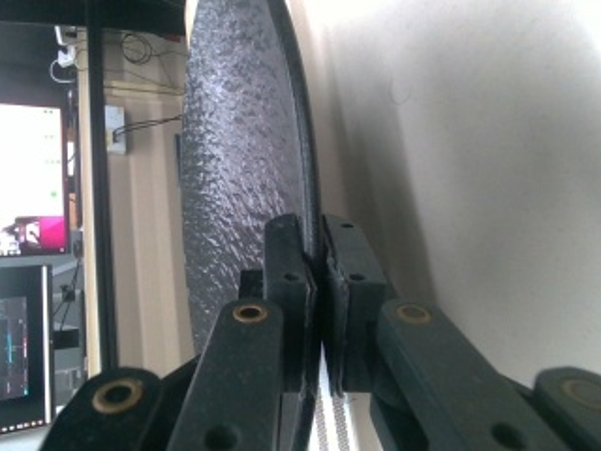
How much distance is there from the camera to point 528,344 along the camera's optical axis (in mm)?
131

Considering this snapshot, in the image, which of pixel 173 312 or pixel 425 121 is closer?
pixel 425 121

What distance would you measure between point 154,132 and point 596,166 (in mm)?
1538

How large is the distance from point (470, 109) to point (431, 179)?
29 mm

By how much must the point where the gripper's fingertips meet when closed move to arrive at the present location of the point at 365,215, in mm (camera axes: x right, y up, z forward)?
(30, 12, 83)

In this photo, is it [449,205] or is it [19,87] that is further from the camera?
[19,87]

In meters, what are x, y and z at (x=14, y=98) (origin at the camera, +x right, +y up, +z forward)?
(-1.161, 0.514, 1.548)

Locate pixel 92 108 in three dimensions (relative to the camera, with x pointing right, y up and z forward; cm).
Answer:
(-58.4, 33.0, 109.6)

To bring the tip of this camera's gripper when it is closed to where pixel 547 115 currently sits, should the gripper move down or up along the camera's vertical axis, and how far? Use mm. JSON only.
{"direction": "up", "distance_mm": 39}

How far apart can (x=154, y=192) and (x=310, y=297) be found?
1.459 m

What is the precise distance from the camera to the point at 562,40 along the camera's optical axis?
0.119 metres

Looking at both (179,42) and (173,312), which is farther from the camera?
(179,42)

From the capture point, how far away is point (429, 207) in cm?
16.3

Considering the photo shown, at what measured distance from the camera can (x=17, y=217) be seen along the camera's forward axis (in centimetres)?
147.9

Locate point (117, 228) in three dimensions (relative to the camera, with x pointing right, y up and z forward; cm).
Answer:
(-62.4, -1.0, 133.7)

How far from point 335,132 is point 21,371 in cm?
172.0

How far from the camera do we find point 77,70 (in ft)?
4.896

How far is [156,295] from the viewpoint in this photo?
1.353m

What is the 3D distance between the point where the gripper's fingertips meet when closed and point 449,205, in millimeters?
69

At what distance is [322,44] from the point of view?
0.222 metres

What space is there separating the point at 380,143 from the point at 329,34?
0.074m

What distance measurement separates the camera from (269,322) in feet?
0.227

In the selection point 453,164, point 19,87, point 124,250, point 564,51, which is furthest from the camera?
point 19,87

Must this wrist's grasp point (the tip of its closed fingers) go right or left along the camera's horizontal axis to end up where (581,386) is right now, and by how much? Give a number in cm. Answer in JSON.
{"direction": "right", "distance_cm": 3.8}

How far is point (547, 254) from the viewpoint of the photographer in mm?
125

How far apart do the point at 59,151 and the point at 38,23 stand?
0.538 m

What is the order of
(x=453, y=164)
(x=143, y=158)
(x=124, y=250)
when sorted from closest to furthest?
(x=453, y=164)
(x=124, y=250)
(x=143, y=158)
